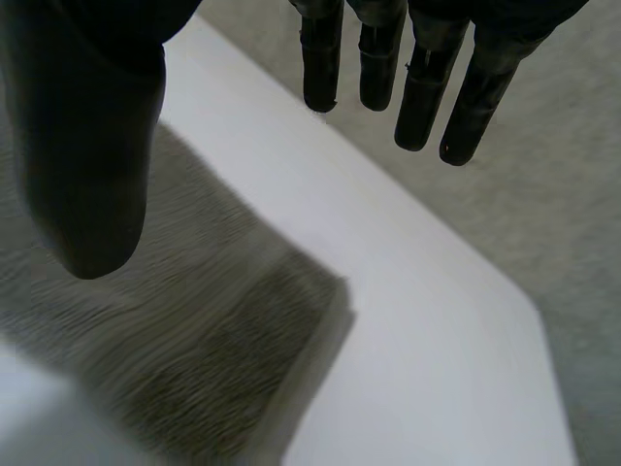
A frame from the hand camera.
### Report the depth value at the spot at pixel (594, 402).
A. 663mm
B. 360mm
A

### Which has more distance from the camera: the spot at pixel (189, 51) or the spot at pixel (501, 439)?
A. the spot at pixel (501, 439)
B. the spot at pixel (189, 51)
B

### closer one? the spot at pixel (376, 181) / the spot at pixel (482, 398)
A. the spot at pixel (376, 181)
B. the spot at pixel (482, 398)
B

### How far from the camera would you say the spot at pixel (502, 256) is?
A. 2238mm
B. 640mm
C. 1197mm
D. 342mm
B

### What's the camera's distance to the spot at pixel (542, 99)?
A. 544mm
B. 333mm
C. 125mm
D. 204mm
A

